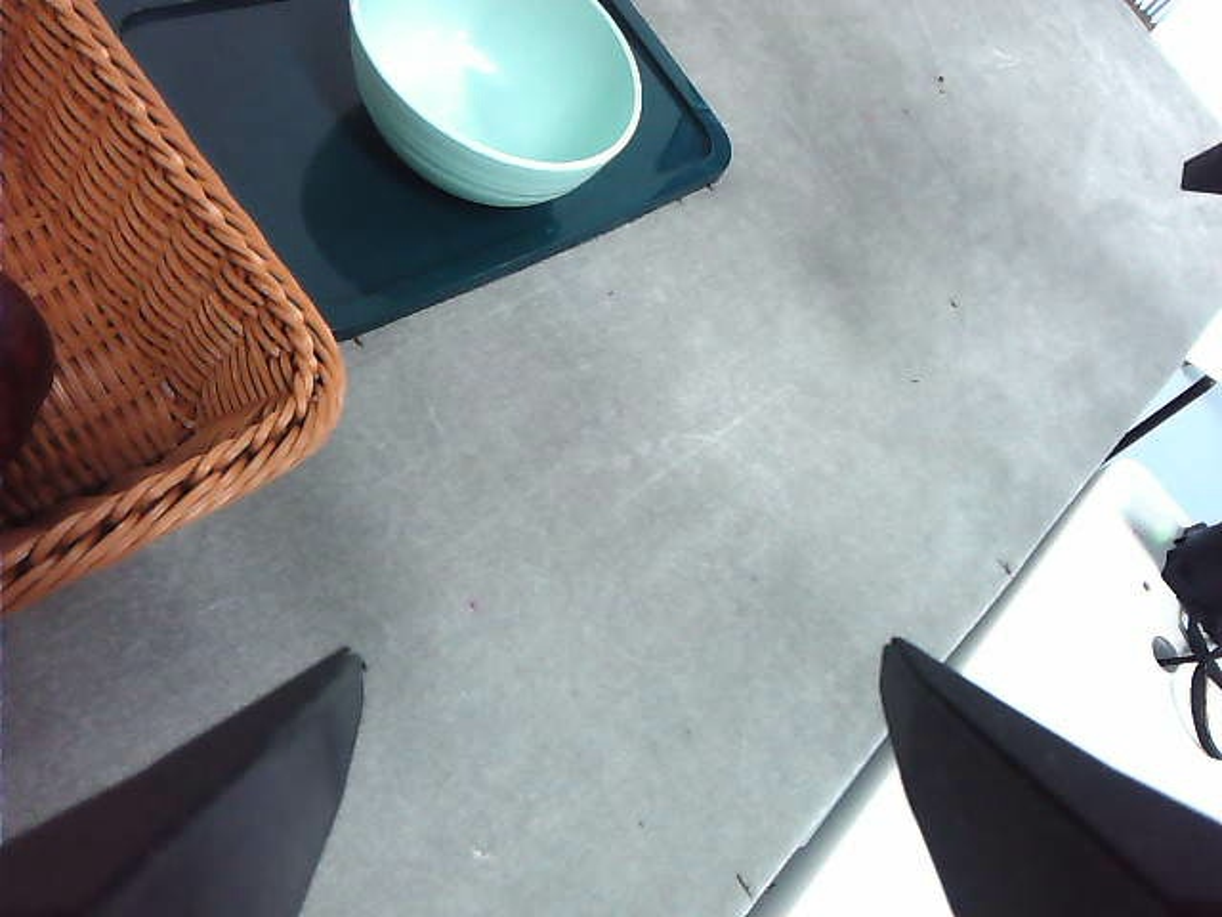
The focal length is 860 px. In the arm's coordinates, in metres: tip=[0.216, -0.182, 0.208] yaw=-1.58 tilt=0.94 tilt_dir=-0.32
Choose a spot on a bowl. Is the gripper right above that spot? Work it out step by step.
Bowl: pixel (506, 100)
Spot straight below the gripper: (400, 828)
Gap right in the picture ≈ 0.007 m
Gap up in the picture ≈ 0.312 m
Picture right, in the arm's axes = (cos(yaw), sin(yaw)) = (cos(-1.58), sin(-1.58)) = (-0.009, -1.000)
Picture up, in the arm's axes = (-sin(yaw), cos(yaw)) = (1.000, -0.009)
Move = gap right × picture right + gap up × picture up = 0.007 × (-0.009, -1.000) + 0.312 × (1.000, -0.009) = (0.312, -0.010) m
New position = tip + move = (0.216, -0.182) + (0.312, -0.010) = (0.528, -0.192) m
Distance to move = √(0.312² + (-0.010)²) = 0.312 m
Lined up (within 0.02 m)? 0.312 ≥ 0.02, so no
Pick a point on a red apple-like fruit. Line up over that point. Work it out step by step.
Red apple-like fruit: pixel (27, 354)
Spot straight below the gripper: (400, 828)
Gap right in the picture ≈ -0.119 m
Gap up in the picture ≈ 0.100 m
Picture right, in the arm's axes = (cos(yaw), sin(yaw)) = (cos(-1.58), sin(-1.58)) = (-0.009, -1.000)
Picture up, in the arm's axes = (-sin(yaw), cos(yaw)) = (1.000, -0.009)
Move = gap right × picture right + gap up × picture up = -0.119 × (-0.009, -1.000) + 0.100 × (1.000, -0.009) = (0.101, 0.118) m
New position = tip + move = (0.216, -0.182) + (0.101, 0.118) = (0.317, -0.064) m
Distance to move = √(0.101² + 0.118²) = 0.155 m
Already lined up (within 0.02 m)? 0.155 ≥ 0.02, so no
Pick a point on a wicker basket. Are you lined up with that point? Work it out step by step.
Wicker basket: pixel (201, 371)
Spot straight below the gripper: (400, 828)
Gap right in the picture ≈ -0.084 m
Gap up in the picture ≈ 0.127 m
Picture right, in the arm's axes = (cos(yaw), sin(yaw)) = (cos(-1.58), sin(-1.58)) = (-0.009, -1.000)
Picture up, in the arm's axes = (-sin(yaw), cos(yaw)) = (1.000, -0.009)
Move = gap right × picture right + gap up × picture up = -0.084 × (-0.009, -1.000) + 0.127 × (1.000, -0.009) = (0.128, 0.083) m
New position = tip + move = (0.216, -0.182) + (0.128, 0.083) = (0.344, -0.099) m
Distance to move = √(0.128² + 0.083²) = 0.153 m
Lined up (within 0.02 m)? 0.153 ≥ 0.02, so no
